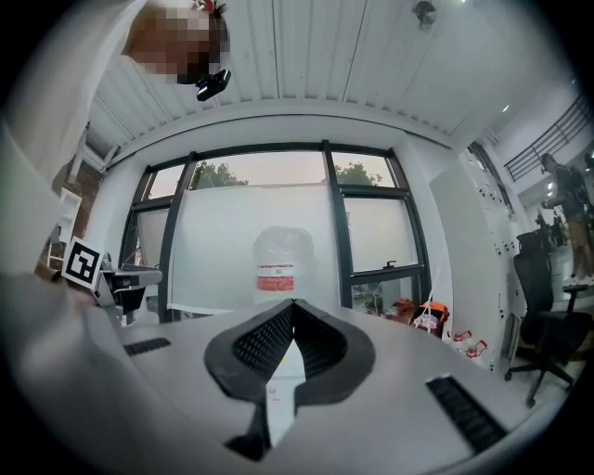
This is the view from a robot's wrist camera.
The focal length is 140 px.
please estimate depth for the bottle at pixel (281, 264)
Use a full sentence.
The depth of the bottle at pixel (281, 264) is 52.5 centimeters.
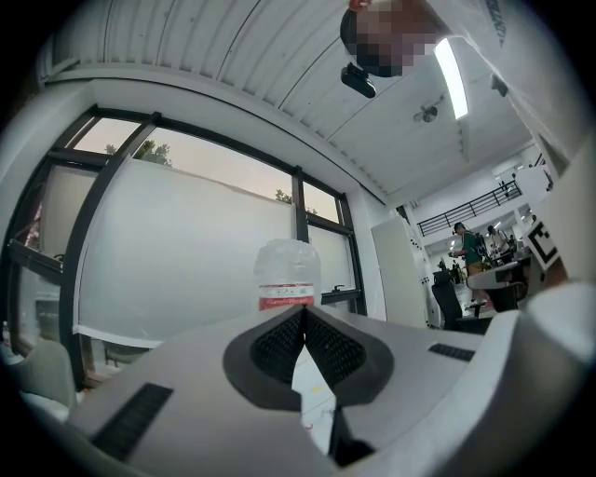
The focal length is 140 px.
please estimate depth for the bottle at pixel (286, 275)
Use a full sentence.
The depth of the bottle at pixel (286, 275) is 45.4 centimeters.
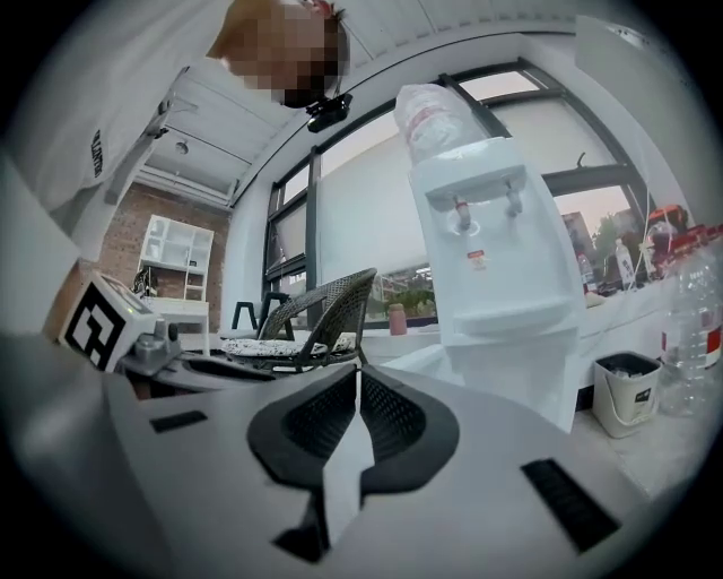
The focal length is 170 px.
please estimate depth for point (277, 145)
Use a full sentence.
The depth of point (277, 145) is 172.0 centimeters.
